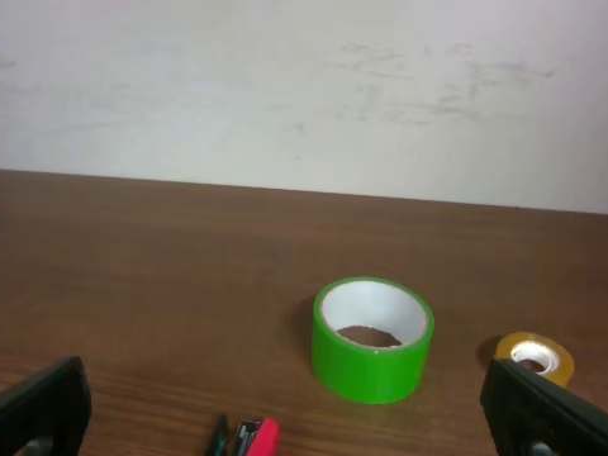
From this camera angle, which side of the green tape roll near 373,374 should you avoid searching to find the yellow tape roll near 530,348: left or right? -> left
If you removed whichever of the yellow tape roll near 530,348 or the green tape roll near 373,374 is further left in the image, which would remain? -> the yellow tape roll
